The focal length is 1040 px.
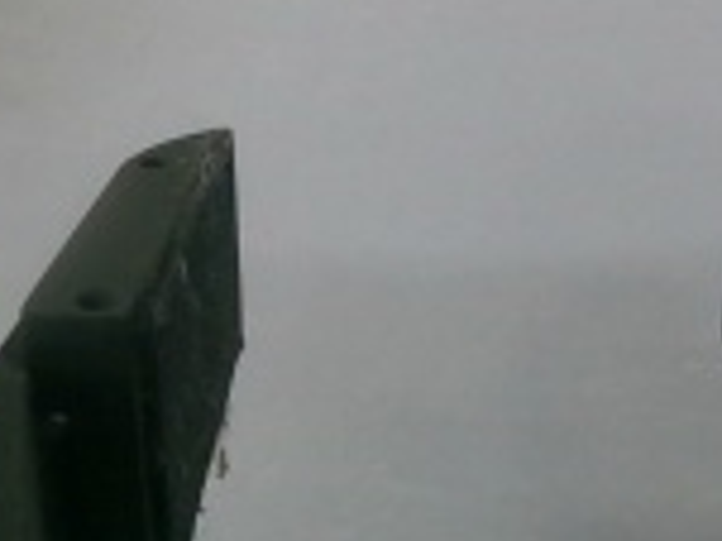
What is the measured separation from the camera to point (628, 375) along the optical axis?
143 millimetres

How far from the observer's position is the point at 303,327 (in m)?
0.161

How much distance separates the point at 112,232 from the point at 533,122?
0.111m

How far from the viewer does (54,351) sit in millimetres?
72

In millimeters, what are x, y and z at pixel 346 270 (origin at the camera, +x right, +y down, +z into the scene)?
(-2, 0, 166)

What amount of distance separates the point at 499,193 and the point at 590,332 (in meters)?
0.032

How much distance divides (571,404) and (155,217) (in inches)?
2.98

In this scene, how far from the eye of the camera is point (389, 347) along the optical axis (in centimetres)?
15.5

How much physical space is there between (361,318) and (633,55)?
7.2cm

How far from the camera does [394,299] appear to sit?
16.0 cm

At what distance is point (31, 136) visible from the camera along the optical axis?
0.207 m

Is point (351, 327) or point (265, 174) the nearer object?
point (351, 327)

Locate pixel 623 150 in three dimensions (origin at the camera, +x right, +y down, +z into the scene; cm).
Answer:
(4.4, -2.0, 17.0)

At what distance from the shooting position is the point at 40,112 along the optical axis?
21.2cm

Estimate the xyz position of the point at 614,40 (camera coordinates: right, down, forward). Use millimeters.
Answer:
(47, -43, 188)

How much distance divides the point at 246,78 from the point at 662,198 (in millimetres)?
86

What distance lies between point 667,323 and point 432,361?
3.4 centimetres

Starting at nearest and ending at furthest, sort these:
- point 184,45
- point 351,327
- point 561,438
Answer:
point 561,438, point 351,327, point 184,45

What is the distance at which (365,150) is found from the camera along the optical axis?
7.22 inches

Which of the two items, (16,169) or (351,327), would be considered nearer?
(351,327)

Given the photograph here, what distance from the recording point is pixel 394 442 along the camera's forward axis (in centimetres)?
14.4

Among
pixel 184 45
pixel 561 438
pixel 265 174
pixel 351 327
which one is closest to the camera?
pixel 561 438
